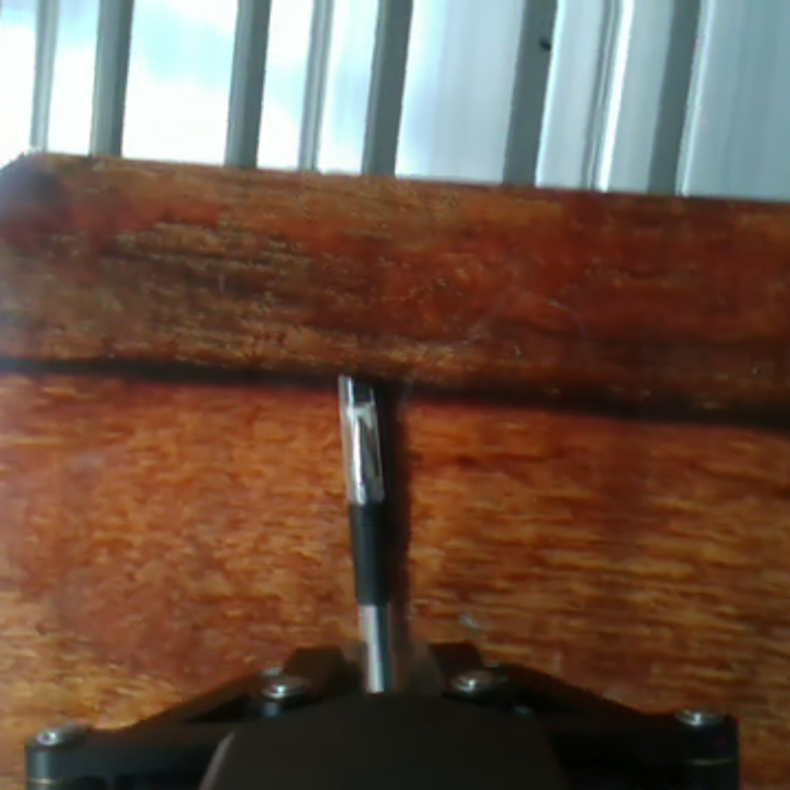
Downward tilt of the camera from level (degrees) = 83
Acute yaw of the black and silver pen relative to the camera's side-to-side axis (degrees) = 86
